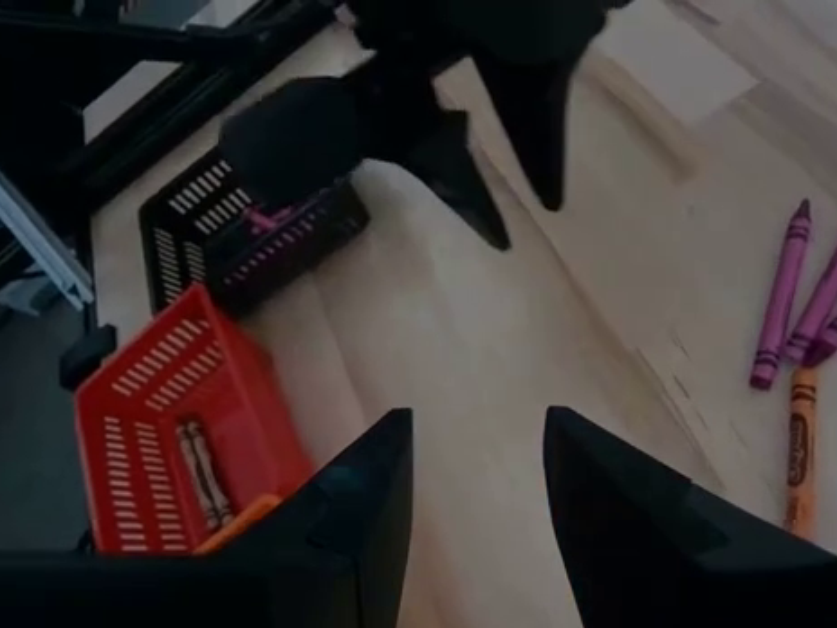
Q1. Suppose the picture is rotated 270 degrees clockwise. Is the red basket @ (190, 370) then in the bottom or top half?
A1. bottom

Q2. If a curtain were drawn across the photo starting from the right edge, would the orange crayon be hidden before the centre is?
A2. yes

